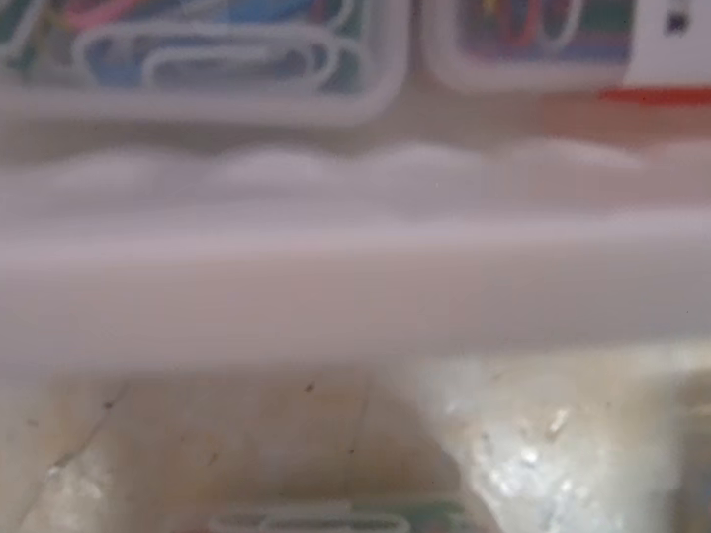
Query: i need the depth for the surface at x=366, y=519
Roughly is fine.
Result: The surface at x=366, y=519 sits about 9 centimetres away.
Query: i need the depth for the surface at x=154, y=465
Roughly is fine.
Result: The surface at x=154, y=465 sits about 10 centimetres away.
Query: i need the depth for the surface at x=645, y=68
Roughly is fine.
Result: The surface at x=645, y=68 sits about 7 centimetres away.
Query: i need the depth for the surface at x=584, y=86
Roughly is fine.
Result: The surface at x=584, y=86 sits about 7 centimetres away.
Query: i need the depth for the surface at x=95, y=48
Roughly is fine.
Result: The surface at x=95, y=48 sits about 7 centimetres away.
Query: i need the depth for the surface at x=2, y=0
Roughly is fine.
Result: The surface at x=2, y=0 sits about 7 centimetres away.
